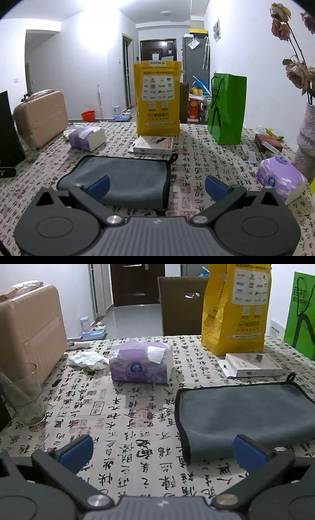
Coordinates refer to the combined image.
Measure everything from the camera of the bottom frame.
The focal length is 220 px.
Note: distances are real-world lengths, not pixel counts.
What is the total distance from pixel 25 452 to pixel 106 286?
4.483 meters

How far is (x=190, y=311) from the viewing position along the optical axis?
1203 millimetres

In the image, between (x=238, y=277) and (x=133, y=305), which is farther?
(x=133, y=305)

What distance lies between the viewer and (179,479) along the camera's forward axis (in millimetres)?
291

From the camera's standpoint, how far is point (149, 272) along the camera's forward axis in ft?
13.628

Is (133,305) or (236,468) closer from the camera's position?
(236,468)

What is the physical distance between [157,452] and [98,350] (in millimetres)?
453

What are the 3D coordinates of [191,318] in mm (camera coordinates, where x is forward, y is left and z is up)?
(1218, -198, 426)

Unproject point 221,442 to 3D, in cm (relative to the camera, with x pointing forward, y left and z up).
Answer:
(30.8, -9.3, -7.5)

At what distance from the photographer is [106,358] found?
62.9 cm

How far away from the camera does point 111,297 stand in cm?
447.5

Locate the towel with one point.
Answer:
(243, 414)

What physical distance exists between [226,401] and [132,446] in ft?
0.648

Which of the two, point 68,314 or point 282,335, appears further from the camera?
point 68,314

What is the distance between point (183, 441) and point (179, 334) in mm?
1025

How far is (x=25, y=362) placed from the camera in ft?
1.321

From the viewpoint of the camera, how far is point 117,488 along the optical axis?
28.1cm

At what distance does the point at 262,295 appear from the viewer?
1.639 ft
